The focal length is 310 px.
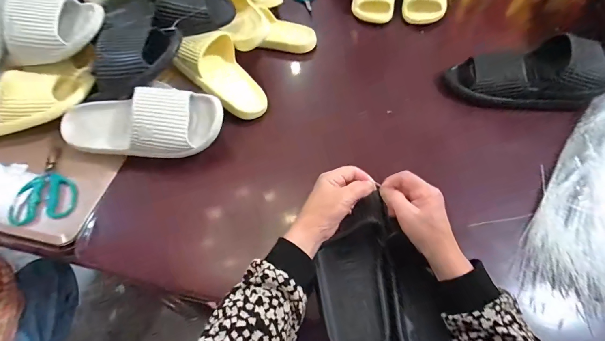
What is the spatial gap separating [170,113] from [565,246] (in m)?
0.632

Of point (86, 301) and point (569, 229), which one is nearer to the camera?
point (569, 229)

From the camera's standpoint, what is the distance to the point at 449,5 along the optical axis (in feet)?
2.638

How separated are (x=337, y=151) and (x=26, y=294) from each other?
789 mm

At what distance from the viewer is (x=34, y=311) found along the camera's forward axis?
2.352 feet

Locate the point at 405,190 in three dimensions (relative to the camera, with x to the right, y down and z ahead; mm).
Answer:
(135, 26, 413)

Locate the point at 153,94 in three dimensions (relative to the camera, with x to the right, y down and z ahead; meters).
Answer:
(-0.241, -0.122, 0.510)

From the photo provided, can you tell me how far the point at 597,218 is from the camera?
48.2 cm

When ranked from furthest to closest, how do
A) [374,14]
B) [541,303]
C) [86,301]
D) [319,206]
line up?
[86,301] > [374,14] > [541,303] > [319,206]

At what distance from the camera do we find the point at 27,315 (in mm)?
701

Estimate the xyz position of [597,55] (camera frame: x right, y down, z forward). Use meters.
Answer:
(0.541, -0.210, 0.576)

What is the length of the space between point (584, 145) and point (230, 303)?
2.040ft

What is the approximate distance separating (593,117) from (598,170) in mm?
119

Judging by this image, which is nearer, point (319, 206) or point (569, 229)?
point (319, 206)

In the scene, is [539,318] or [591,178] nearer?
[539,318]

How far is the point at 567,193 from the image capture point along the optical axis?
1.650ft

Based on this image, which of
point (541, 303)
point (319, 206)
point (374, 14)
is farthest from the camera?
point (374, 14)

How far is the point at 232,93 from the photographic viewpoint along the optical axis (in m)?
0.617

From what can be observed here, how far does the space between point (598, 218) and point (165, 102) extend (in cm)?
69.9

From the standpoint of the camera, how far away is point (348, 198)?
406mm

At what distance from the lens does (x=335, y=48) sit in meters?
0.782

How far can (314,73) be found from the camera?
2.526 feet

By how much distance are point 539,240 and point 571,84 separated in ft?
1.085
